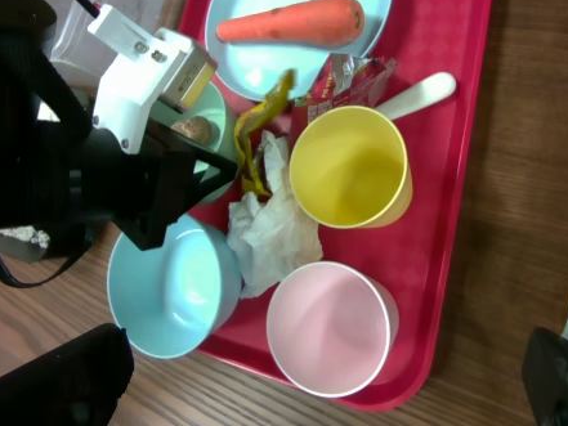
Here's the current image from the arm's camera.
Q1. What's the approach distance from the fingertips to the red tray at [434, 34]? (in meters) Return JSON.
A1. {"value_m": 0.293}

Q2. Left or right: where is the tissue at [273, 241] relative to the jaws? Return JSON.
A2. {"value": "left"}

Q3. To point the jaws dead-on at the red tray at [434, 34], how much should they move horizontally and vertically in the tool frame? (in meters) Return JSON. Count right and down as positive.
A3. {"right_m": 0.089, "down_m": -0.048}

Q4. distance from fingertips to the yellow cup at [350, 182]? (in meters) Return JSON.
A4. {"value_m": 0.236}

